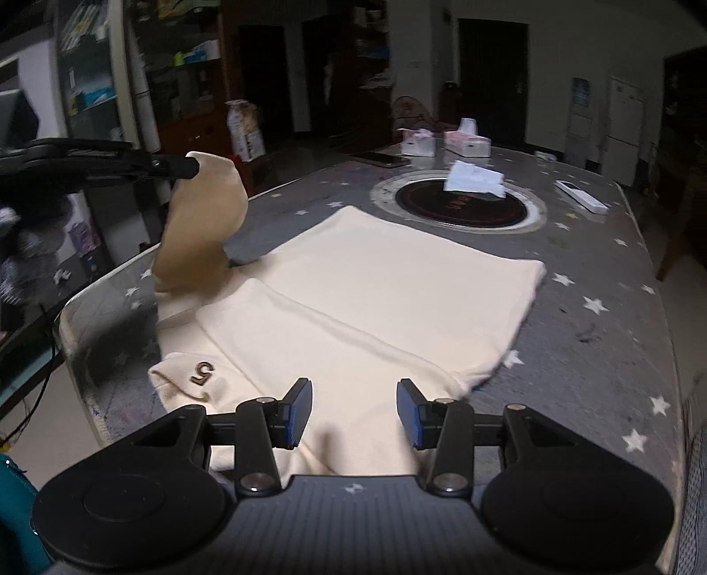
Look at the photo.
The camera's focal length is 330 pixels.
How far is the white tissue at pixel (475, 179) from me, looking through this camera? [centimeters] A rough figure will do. Close to 60 centimeters.
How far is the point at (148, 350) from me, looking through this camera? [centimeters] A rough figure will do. Close to 27 centimeters.
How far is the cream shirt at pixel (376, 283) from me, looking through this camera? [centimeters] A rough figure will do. Close to 32 centimeters.
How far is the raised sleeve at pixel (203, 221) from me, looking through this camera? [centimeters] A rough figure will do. Close to 27 centimeters.
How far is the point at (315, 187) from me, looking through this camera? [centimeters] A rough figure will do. Close to 61 centimeters.
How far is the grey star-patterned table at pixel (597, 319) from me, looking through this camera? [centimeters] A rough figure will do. Close to 27 centimeters.
